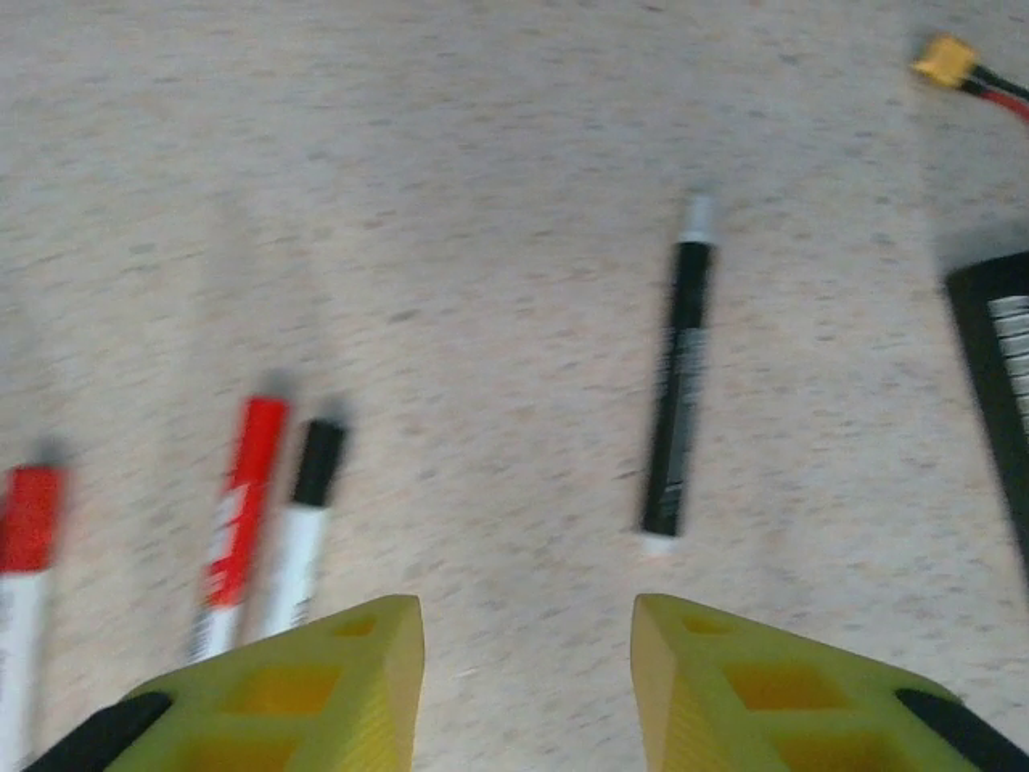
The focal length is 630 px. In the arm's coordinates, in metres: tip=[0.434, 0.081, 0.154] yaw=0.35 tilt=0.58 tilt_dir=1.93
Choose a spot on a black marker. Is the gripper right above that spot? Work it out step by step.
Black marker: at (680, 365)
Spot straight below the gripper: (528, 532)
Error right in the image: about 0.056 m
Error up in the image: about 0.059 m
Image right, in the arm's axes = (cos(yaw), sin(yaw)) = (cos(0.35), sin(0.35)) = (0.939, 0.343)
Image up, in the arm's axes = (-sin(yaw), cos(yaw)) = (-0.343, 0.939)
Move = error right * image right + error up * image up = 0.056 * (0.939, 0.343) + 0.059 * (-0.343, 0.939) = (0.032, 0.075) m
Target = tip + move = (0.434, 0.081) + (0.032, 0.075) = (0.466, 0.156) m
Distance to move = sqrt(0.032^2 + 0.075^2) = 0.082 m
Lined up (within 0.02 m)? 0.082 >= 0.02, so no
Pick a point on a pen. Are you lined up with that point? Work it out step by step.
Pen: at (241, 510)
Spot straight below the gripper: (528, 532)
Error right in the image: about -0.102 m
Error up in the image: about 0.010 m
Image right, in the arm's axes = (cos(yaw), sin(yaw)) = (cos(0.35), sin(0.35)) = (0.939, 0.343)
Image up, in the arm's axes = (-sin(yaw), cos(yaw)) = (-0.343, 0.939)
Move = error right * image right + error up * image up = -0.102 * (0.939, 0.343) + 0.010 * (-0.343, 0.939) = (-0.099, -0.026) m
Target = tip + move = (0.434, 0.081) + (-0.099, -0.026) = (0.335, 0.055) m
Distance to move = sqrt((-0.099)^2 + (-0.026)^2) = 0.102 m
Lined up (within 0.02 m)? 0.102 >= 0.02, so no
